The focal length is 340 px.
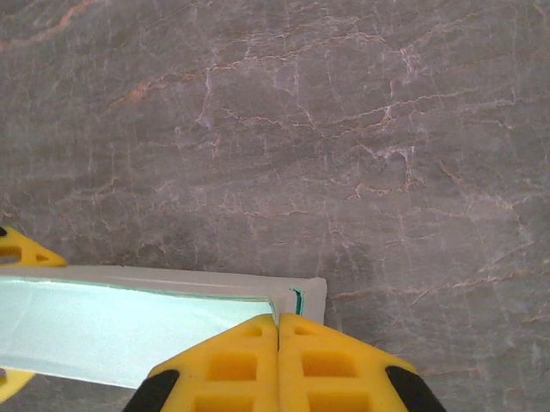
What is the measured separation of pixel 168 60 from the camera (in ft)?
0.892

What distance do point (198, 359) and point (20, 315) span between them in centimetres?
11.4

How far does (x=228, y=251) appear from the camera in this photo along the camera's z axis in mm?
235

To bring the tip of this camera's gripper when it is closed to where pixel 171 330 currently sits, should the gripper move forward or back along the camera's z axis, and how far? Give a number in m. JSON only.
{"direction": "forward", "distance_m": 0.020}

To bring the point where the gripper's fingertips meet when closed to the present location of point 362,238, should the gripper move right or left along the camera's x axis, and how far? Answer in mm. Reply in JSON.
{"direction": "right", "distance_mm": 54}

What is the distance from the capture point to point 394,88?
23.1 cm

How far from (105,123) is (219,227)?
0.135 m

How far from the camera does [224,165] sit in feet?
0.808

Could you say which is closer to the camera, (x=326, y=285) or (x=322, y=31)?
(x=326, y=285)

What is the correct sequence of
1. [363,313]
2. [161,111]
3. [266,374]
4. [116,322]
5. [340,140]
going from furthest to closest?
[161,111], [340,140], [363,313], [116,322], [266,374]

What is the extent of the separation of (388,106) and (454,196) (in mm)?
75

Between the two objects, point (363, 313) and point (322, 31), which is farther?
point (322, 31)

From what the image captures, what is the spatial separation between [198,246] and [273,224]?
0.057 m

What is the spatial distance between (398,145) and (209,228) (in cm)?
14.2

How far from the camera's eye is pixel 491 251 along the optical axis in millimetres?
202

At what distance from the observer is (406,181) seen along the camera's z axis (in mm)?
219

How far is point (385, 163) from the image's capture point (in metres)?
0.224

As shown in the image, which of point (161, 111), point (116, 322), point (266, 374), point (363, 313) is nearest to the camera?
point (266, 374)

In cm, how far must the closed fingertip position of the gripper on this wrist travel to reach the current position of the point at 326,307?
13.0

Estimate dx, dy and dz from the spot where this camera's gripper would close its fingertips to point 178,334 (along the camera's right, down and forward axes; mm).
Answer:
(-34, 9, 20)

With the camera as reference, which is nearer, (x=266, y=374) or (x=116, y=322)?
(x=266, y=374)

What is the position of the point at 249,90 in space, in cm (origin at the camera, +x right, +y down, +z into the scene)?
(-2.2, -8.5, 25.3)

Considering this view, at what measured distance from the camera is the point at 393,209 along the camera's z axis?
0.714 feet

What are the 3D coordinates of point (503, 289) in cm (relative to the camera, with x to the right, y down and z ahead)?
(13.3, 5.1, 19.7)

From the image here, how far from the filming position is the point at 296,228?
0.228 m

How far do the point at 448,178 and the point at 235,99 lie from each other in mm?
159

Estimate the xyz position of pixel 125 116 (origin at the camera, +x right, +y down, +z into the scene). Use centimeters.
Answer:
(-12.4, -7.1, 27.1)
